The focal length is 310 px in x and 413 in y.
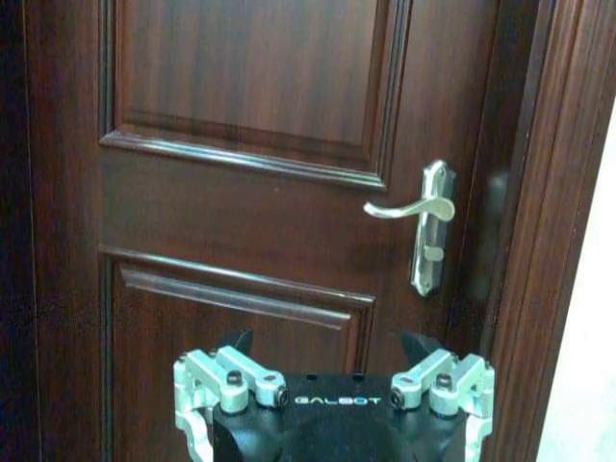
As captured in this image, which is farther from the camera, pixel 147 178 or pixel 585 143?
pixel 147 178

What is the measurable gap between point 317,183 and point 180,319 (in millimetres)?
288

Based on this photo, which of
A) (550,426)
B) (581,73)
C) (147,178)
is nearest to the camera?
(581,73)

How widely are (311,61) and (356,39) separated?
0.221ft

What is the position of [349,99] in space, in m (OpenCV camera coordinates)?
(0.055, -0.146, 0.456)

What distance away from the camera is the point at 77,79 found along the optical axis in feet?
1.593

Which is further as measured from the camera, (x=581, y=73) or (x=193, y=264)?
(x=193, y=264)

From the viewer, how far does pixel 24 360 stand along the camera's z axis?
0.536 m

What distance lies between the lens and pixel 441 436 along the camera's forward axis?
0.387 feet

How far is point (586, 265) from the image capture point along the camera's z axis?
36.4 cm

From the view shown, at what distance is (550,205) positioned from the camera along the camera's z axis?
0.338 meters

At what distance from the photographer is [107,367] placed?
21.86 inches

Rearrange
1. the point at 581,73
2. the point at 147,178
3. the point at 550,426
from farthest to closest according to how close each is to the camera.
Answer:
1. the point at 147,178
2. the point at 550,426
3. the point at 581,73

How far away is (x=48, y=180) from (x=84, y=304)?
0.164 metres

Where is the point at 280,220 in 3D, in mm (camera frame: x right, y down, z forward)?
(-49, -16, 489)

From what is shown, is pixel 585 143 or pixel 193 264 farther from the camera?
pixel 193 264

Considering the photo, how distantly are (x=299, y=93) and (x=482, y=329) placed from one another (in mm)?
342

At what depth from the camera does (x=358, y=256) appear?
484mm

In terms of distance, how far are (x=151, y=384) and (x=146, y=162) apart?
292 mm

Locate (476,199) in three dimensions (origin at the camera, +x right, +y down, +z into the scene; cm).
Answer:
(22.6, -3.6, 43.1)

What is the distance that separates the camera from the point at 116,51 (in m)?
0.476

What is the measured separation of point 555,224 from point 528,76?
12.5 centimetres

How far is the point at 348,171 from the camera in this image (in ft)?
1.539
